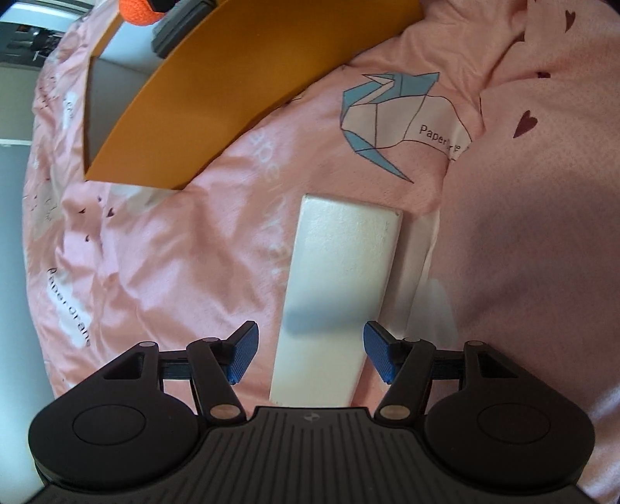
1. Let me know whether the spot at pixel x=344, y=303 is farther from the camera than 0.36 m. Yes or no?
No
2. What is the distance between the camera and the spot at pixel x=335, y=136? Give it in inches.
6.7 in
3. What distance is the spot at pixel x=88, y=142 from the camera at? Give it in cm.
19.9 cm
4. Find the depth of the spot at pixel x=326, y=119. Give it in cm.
17.4 cm
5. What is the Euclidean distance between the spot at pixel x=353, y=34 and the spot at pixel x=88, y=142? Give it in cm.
24.9 cm
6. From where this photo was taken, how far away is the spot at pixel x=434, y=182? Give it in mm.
144 mm
